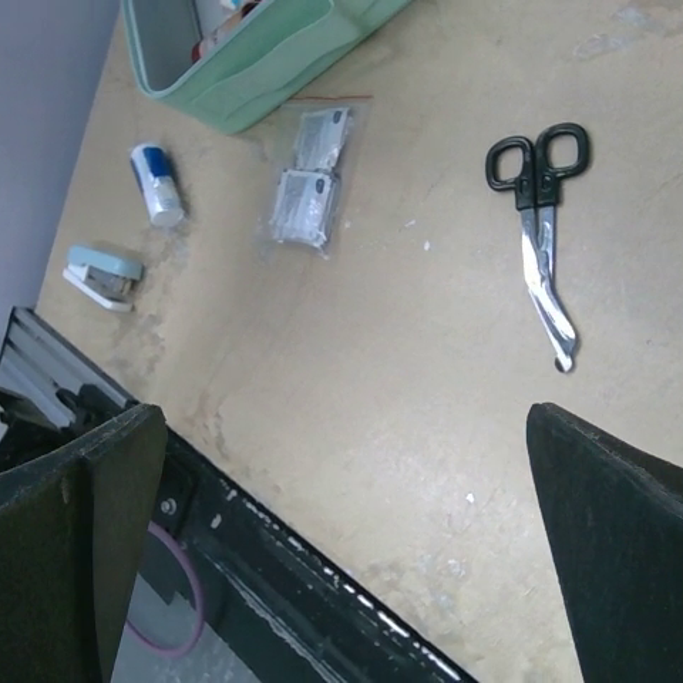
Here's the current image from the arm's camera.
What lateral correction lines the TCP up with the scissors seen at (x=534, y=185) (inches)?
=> 4.4 to the right
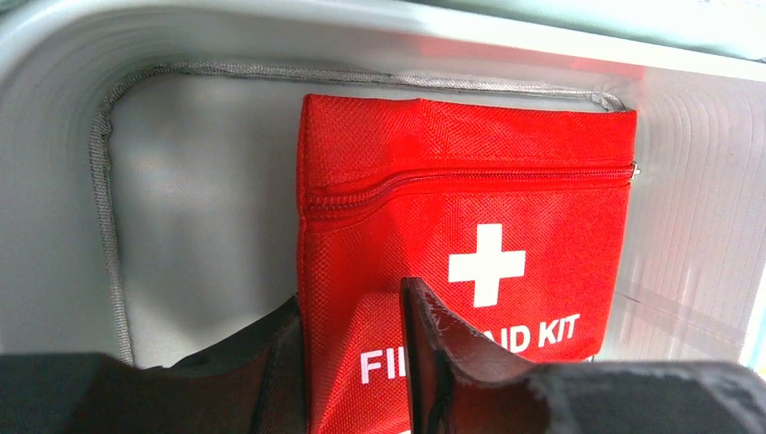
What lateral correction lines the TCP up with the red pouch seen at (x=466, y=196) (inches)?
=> 1.5 to the right
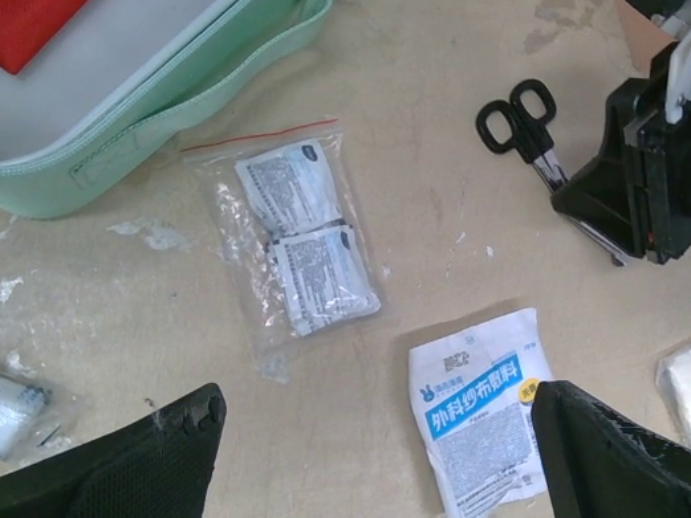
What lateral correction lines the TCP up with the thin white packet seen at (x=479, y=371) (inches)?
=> 1.7 to the right
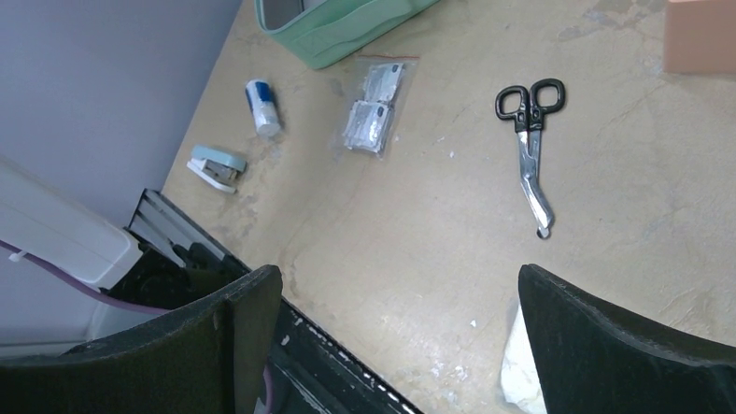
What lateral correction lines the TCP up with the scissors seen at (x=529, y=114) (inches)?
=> 4.6 to the right
